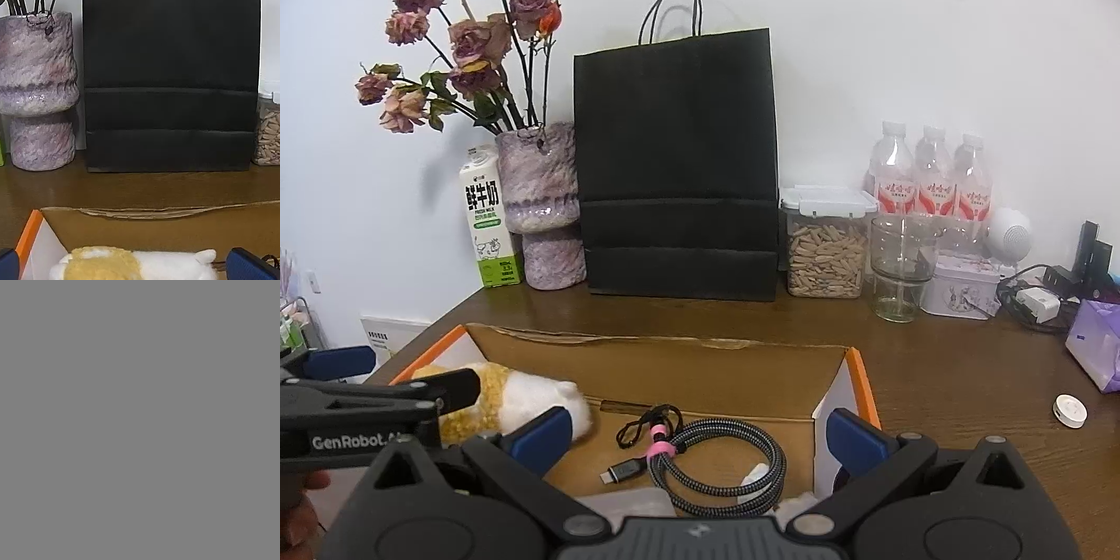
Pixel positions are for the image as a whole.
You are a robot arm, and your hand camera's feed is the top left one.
[request] Depth check: which is nearer the camera, the black paper bag @ (172, 61) or the open cardboard box @ (195, 223)?
[reply] open cardboard box
[request] Can you tell how far the spot at pixel (214, 107) is from the camera (cm)? Just the number.
[reply] 47.2
[request] Distance between the open cardboard box @ (195, 223) and the spot at pixel (167, 106) please
Answer in cm. Just the number.
[reply] 23.2
[request] Say the depth of the spot at pixel (253, 149). Answer in cm. Just the number.
[reply] 49.1
[request] So how far is the spot at pixel (205, 271) from the black paper bag @ (172, 61) (cm)? Just the number.
[reply] 30.8
[request] Say whether the spot at pixel (167, 106) is located less than 20 centimeters from the camera that shot this. Return a boolean.
[reply] False
